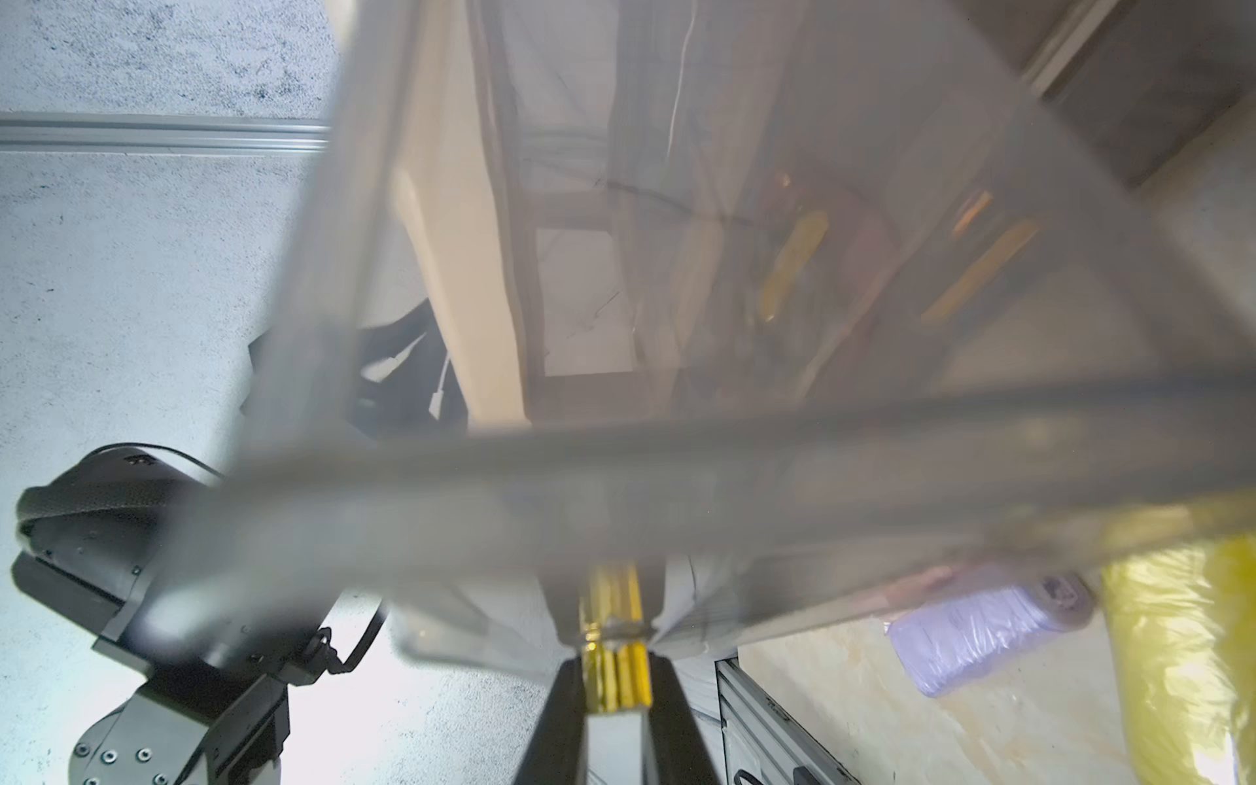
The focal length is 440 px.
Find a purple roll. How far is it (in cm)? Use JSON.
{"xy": [961, 636], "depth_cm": 20.7}
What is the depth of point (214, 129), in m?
0.582
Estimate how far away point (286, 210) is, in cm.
60.8
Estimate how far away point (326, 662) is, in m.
0.259
